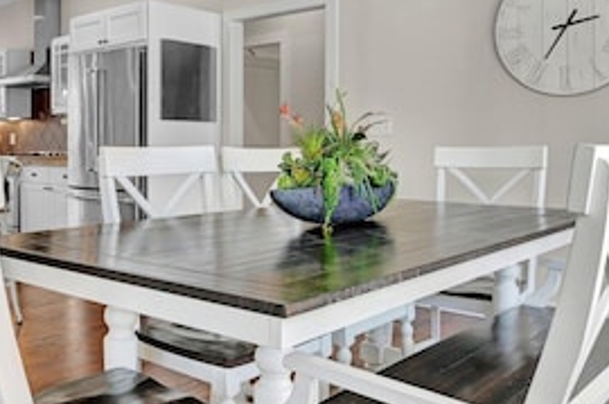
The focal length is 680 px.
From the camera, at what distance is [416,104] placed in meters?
4.26

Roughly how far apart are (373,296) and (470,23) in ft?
10.3

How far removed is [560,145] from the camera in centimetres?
381

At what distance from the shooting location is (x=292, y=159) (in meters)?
1.87

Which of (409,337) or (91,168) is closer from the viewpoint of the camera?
(409,337)

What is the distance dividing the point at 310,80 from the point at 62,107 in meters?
2.49

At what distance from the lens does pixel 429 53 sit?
4.19 meters

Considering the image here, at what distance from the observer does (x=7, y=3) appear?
7044mm

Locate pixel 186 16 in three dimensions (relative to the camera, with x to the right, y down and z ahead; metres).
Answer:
(-0.89, -1.38, 4.89)

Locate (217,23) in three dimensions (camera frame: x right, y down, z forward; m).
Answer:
(-0.69, -1.38, 5.13)

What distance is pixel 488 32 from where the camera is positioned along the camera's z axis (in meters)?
3.98

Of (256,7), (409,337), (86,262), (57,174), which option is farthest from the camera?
(57,174)

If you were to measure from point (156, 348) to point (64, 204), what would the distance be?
4353mm

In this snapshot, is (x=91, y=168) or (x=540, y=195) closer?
(x=540, y=195)

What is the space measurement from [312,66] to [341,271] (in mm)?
5776

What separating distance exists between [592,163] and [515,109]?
3.05 m

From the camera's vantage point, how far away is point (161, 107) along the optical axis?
4789mm

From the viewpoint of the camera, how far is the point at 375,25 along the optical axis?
14.3ft

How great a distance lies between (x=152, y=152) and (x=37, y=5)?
190 inches

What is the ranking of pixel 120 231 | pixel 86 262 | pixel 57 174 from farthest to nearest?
pixel 57 174, pixel 120 231, pixel 86 262

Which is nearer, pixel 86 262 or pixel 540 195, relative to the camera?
pixel 86 262

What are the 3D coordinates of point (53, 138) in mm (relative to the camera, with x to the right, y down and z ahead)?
(-2756, -687, 7058)

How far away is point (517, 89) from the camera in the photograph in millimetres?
3912
